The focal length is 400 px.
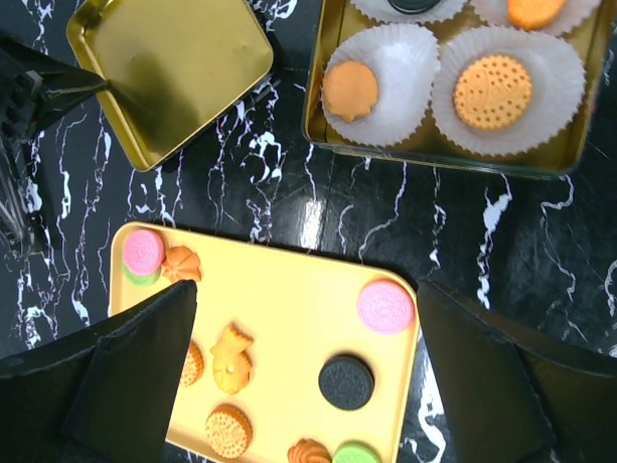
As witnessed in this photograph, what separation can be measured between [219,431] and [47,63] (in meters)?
0.370

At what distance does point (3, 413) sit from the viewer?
56 millimetres

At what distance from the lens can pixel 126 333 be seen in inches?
3.66

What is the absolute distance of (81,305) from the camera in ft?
1.454

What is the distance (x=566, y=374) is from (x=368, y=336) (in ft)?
0.878

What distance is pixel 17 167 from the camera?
17.97 inches

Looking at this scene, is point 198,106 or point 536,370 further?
point 198,106

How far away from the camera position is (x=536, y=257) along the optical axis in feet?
0.902

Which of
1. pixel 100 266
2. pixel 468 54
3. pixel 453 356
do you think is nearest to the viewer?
pixel 453 356

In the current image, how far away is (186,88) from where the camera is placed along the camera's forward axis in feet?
1.188

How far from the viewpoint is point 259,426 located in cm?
36.9

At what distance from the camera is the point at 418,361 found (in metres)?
0.313

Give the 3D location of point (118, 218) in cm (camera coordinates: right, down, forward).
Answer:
(-19.8, -1.3, 40.9)

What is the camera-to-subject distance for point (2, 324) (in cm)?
49.8

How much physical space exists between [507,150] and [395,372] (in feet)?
0.616

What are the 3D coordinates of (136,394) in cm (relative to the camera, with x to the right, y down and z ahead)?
(-4.3, 4.1, 9.8)

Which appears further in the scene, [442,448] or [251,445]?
[251,445]

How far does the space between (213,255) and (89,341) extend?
28.3 cm

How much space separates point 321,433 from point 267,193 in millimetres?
218

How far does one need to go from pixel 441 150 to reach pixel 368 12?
108mm

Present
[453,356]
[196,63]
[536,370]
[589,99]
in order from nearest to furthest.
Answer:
[536,370] < [453,356] < [589,99] < [196,63]

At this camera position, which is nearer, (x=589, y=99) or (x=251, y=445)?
(x=589, y=99)

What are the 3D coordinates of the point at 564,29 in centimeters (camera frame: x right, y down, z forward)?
(15.6, -12.3, 23.9)
